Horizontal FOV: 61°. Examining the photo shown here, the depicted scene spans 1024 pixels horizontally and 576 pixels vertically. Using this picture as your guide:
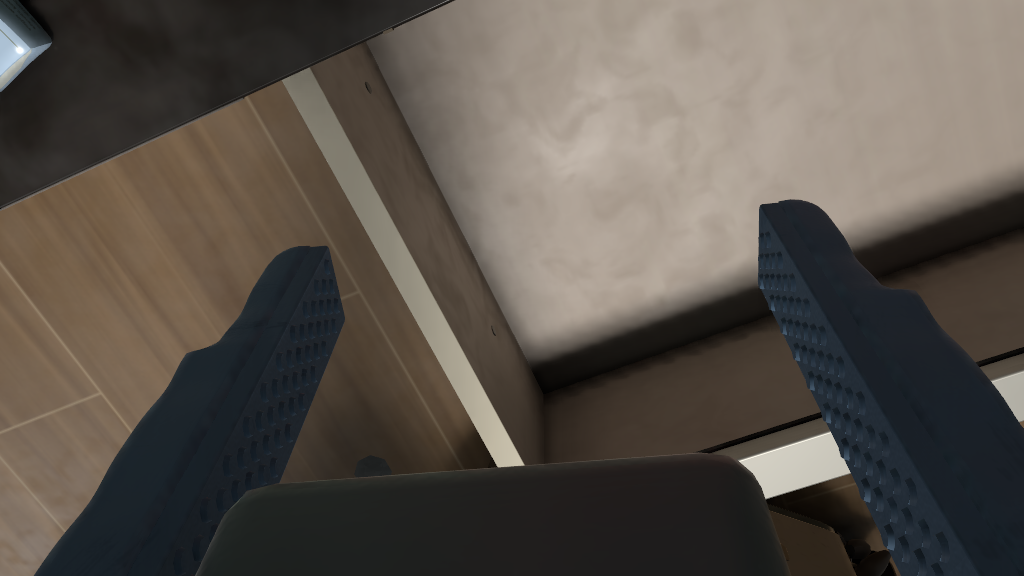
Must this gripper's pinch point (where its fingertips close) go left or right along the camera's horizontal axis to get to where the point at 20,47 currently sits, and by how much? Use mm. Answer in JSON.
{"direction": "left", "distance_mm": 182}

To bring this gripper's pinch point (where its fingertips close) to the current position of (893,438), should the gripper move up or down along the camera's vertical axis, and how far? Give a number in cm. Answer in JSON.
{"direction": "down", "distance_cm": 2.2}

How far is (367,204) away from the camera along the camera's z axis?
16.26 inches

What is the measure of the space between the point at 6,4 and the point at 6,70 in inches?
0.92

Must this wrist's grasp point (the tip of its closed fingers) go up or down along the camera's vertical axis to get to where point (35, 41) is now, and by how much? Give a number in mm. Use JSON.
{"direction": "up", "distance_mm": 85}

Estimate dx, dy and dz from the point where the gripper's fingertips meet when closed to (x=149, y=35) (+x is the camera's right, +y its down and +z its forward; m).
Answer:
(-0.143, -0.091, 0.161)

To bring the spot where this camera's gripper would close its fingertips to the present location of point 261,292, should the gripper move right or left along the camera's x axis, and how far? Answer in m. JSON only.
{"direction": "left", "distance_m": 0.050}

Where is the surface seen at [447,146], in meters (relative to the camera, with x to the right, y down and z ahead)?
(-0.038, -0.083, 0.511)

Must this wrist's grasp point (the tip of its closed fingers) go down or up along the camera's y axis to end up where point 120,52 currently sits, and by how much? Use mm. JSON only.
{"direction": "up", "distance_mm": 85}

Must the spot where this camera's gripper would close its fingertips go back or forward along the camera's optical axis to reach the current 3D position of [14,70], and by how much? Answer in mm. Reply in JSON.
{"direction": "forward", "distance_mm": 155}

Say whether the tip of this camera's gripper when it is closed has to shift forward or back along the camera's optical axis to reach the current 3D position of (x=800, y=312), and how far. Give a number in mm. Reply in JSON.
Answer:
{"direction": "back", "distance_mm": 32}

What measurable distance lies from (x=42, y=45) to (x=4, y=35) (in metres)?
0.013

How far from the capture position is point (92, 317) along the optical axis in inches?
36.80

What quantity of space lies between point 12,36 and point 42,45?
1.2cm

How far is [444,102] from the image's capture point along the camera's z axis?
499 mm

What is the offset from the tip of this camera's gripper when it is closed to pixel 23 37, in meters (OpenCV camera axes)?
(-0.181, -0.085, 0.145)

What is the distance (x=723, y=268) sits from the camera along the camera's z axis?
1.782 ft

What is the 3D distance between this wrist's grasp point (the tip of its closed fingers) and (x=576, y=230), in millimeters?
368

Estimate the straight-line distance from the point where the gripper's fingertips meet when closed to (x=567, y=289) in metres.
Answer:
0.386

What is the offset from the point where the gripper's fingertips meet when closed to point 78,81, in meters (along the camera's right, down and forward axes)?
(-0.174, -0.075, 0.170)
